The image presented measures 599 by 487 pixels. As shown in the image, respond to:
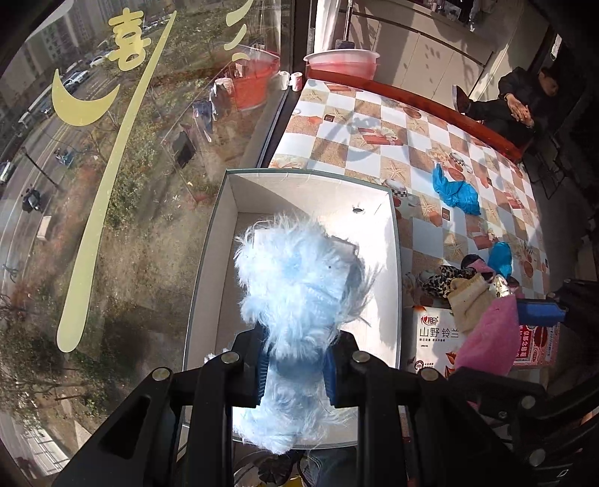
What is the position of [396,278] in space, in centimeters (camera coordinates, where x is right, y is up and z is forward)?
(10.7, -2.4, 22.3)

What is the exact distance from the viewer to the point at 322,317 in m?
0.082

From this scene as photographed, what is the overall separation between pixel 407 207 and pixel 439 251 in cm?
9.5

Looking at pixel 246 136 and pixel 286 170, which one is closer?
pixel 286 170

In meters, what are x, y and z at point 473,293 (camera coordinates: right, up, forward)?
(0.220, -0.046, 0.216)

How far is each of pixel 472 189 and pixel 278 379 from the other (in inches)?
19.87

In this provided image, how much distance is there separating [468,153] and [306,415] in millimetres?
666

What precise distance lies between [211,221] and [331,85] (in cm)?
51.1

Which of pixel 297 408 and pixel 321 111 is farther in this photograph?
pixel 321 111

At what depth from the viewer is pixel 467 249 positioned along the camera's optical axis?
34.1cm

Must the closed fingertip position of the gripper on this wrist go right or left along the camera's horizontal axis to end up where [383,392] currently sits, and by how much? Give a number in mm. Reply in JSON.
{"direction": "right", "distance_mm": 28}

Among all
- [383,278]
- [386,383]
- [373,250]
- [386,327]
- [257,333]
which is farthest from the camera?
[373,250]

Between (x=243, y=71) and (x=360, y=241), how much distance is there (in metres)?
1.104

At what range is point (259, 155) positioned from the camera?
937 millimetres

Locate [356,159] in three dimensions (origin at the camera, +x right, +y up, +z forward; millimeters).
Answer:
(117, 181, 394)

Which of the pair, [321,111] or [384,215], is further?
[321,111]

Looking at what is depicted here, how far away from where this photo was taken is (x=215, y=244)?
0.817 feet

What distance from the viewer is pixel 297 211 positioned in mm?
334

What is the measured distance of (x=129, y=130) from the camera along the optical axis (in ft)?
0.563

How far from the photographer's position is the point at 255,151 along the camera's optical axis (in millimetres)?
961

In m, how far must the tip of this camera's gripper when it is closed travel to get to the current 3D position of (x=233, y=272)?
0.198

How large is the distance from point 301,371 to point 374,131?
496 millimetres

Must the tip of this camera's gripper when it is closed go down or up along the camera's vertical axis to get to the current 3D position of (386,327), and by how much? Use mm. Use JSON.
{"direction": "down", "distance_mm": 43}

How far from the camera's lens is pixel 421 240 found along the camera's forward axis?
1.124ft

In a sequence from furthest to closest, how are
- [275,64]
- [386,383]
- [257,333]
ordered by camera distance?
[275,64], [257,333], [386,383]

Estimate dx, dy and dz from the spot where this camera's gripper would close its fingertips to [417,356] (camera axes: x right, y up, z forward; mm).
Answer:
(145, -82, 91)

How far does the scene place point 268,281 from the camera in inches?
3.33
